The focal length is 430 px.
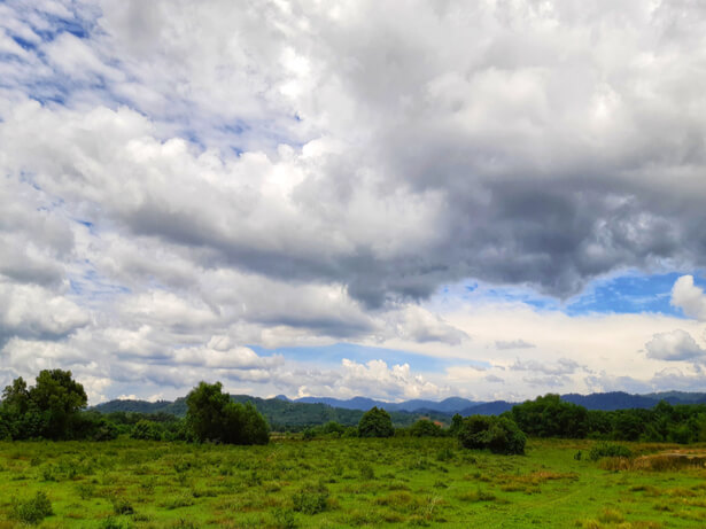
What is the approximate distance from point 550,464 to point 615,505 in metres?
31.1

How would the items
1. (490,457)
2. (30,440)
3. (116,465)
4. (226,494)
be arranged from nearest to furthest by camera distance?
1. (226,494)
2. (116,465)
3. (490,457)
4. (30,440)

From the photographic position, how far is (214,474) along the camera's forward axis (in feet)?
120

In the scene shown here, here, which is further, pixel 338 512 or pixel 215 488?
pixel 215 488

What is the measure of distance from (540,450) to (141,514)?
71.3 meters

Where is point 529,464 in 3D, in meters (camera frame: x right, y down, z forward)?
(20.77, 23.47, 50.97)

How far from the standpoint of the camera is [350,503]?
25281mm

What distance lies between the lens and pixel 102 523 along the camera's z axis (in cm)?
1923

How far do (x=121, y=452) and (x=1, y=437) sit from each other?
107ft

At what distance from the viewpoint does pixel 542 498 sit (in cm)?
2766

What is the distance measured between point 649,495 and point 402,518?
18.1m

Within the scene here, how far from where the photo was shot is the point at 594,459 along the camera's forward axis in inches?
2195

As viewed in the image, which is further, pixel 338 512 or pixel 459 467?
pixel 459 467

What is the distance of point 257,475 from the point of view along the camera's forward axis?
35.2m

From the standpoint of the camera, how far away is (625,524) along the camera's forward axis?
60.6ft

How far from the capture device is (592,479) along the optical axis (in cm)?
3772

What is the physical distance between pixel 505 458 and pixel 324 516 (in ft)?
140

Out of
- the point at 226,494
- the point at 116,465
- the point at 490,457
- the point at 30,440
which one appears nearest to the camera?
the point at 226,494

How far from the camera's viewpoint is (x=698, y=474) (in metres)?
36.6

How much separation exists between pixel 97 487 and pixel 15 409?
60.6 m

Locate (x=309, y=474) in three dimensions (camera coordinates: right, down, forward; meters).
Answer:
(-3.76, 18.10, 37.38)

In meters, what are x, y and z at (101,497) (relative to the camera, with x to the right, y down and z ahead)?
(-15.29, 14.17, 26.38)
